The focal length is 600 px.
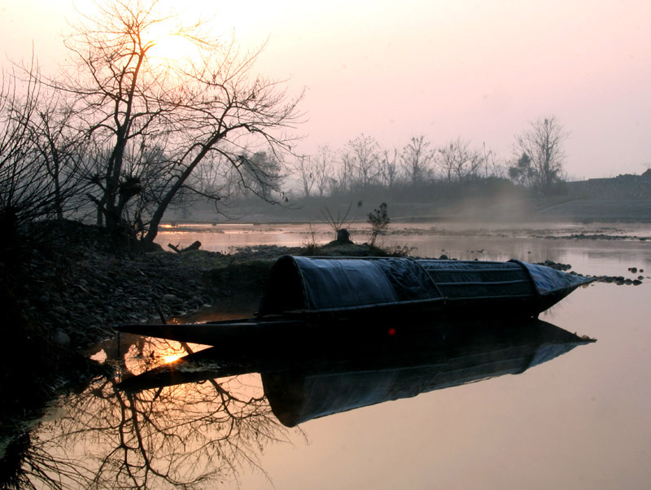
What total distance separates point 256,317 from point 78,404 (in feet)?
9.93

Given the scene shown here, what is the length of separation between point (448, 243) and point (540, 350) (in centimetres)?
1850

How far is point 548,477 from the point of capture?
15.3 feet

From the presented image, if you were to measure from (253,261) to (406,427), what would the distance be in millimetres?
8411

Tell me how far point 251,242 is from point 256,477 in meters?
23.1

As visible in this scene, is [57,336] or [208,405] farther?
[57,336]

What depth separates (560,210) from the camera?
1837 inches

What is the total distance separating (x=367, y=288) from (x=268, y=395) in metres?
2.41

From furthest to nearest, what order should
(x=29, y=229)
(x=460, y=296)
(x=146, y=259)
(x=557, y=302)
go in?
1. (x=146, y=259)
2. (x=557, y=302)
3. (x=460, y=296)
4. (x=29, y=229)

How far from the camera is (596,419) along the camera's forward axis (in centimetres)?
589

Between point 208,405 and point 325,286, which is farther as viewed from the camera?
point 325,286

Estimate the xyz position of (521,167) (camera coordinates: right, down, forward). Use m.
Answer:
(22.51, -8.94, 68.50)

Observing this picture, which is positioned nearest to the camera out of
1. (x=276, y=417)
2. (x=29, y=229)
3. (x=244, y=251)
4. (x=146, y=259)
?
(x=276, y=417)

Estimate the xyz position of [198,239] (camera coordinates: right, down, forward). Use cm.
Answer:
(-662, -27, 3095)

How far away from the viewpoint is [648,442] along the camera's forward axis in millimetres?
5344

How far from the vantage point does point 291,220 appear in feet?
175

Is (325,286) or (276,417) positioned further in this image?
(325,286)

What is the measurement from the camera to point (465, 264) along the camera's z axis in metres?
9.77

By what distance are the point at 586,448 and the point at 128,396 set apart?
4.57 m

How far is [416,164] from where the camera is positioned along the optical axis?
7375cm

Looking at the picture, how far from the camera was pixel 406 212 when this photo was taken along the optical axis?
56.1 meters

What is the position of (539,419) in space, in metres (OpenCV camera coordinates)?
(2.11, 1.72, 5.88)

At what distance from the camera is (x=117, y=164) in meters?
14.7
